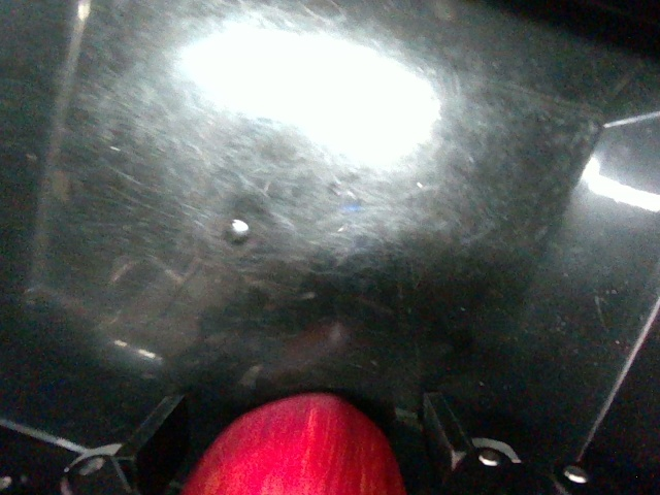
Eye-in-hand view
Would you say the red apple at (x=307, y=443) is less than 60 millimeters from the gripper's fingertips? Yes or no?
Yes.
